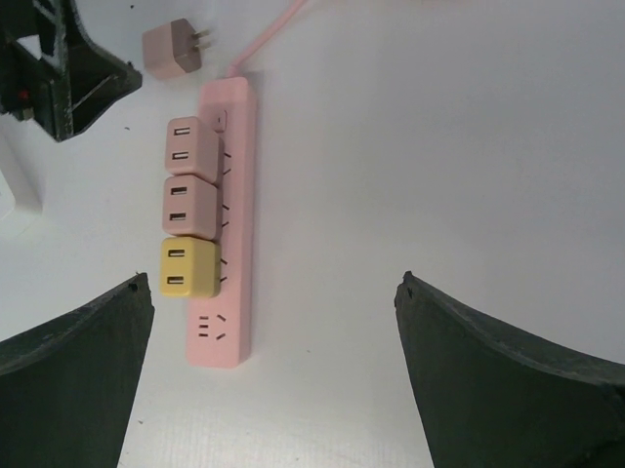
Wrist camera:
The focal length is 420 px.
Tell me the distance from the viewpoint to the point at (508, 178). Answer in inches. 12.3 inches from the camera.
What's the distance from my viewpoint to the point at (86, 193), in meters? 0.382 meters from the camera.
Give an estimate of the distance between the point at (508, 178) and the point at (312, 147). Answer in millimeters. Straight line: 148 millimeters.
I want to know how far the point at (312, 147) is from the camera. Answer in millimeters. I'd estimate 345 millimeters.
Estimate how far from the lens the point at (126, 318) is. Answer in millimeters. I'd estimate 117 millimeters.
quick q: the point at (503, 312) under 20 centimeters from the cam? no
